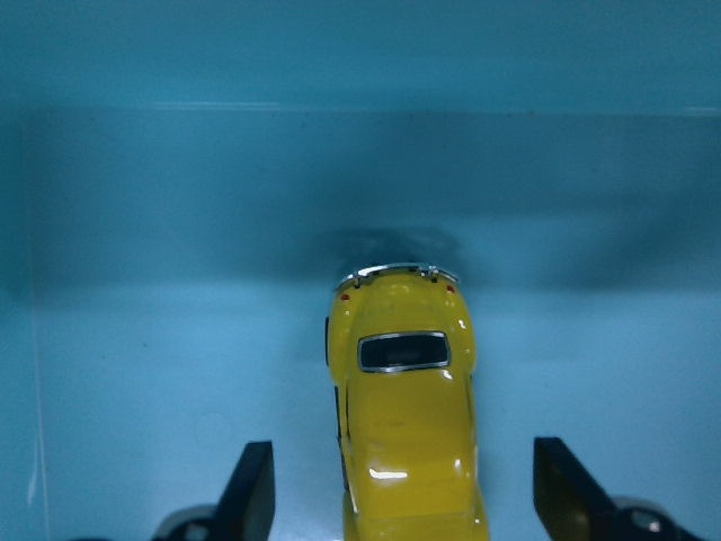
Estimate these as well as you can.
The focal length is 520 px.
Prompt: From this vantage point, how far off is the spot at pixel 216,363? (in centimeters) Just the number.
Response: 18.4

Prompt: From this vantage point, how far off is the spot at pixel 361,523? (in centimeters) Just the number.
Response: 15.3

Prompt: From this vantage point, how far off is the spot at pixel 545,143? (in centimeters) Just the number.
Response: 17.3

